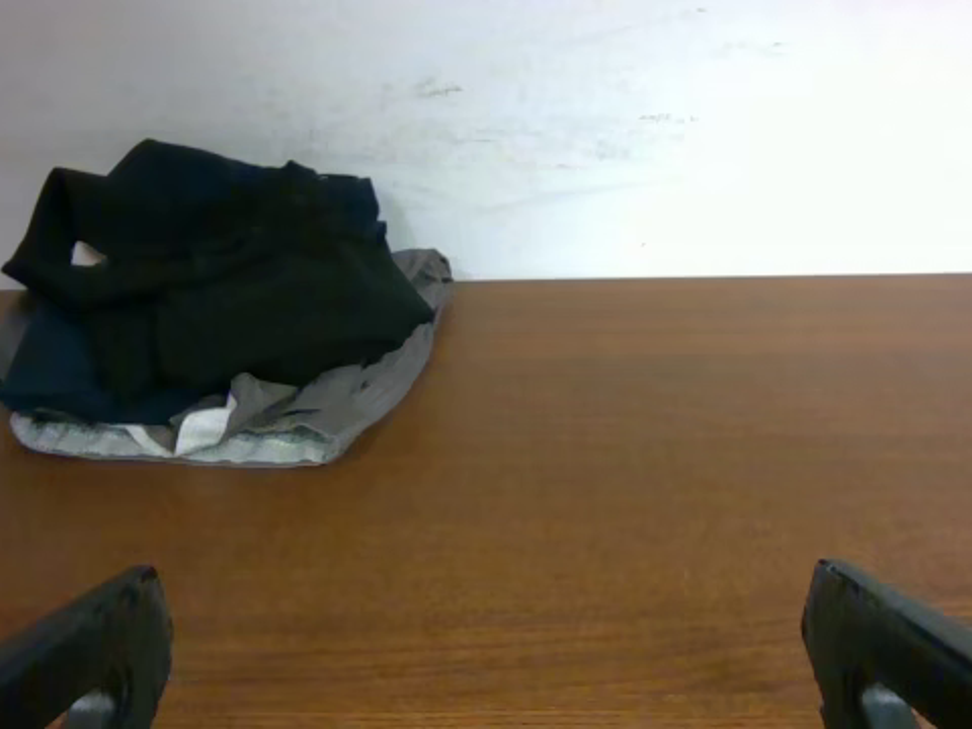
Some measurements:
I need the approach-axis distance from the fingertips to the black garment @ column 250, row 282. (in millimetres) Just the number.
339
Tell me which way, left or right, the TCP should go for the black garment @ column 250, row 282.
left
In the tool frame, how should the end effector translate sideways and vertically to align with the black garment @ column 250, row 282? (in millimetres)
158 to the left, 68 down
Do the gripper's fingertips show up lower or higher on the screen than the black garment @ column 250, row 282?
lower
